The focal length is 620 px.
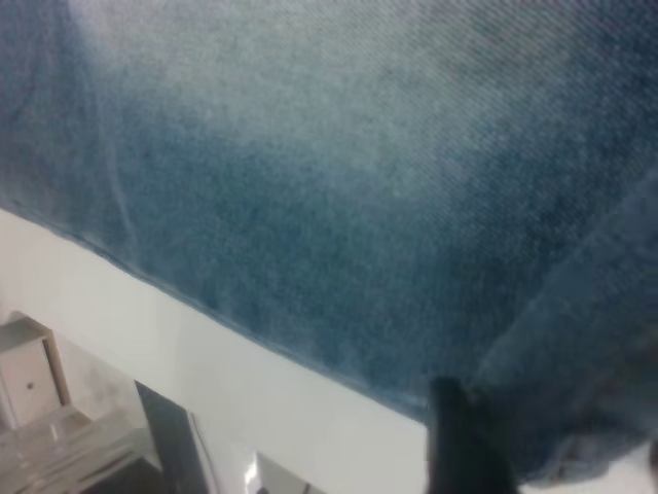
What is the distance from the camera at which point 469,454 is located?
0.311 feet

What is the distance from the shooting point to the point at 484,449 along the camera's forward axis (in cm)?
9.6

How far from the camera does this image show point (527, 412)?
0.108 meters
